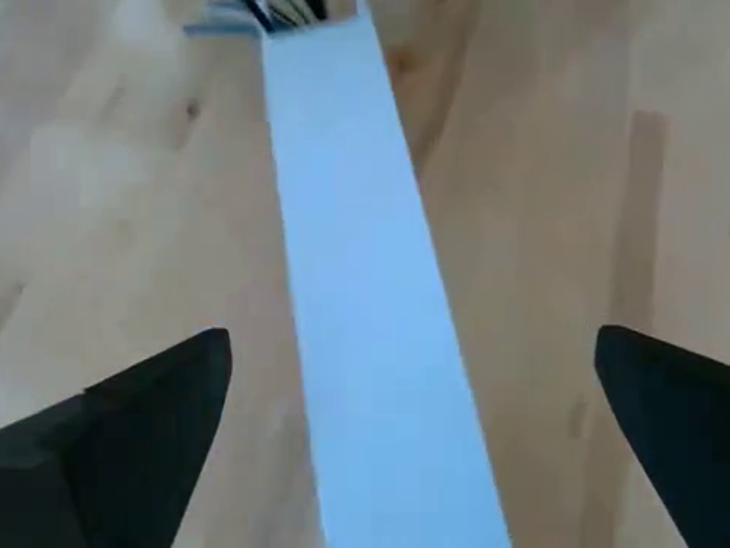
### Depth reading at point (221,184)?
In this image, the depth of point (221,184) is roughly 25.1 centimetres.

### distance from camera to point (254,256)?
Judging by eye, point (254,256) is 23.3 centimetres from the camera.

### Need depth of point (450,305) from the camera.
From the lens, point (450,305) is about 21.2 centimetres away.

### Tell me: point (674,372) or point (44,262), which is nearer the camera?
Out of point (674,372) and point (44,262), closest to the camera is point (674,372).

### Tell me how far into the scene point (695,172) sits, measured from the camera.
The camera sees point (695,172) at a depth of 22.2 centimetres.

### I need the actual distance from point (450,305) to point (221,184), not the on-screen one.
Point (221,184) lies at a distance from point (450,305) of about 13.0 centimetres.

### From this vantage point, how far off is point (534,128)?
Point (534,128) sits 24.1 centimetres from the camera.

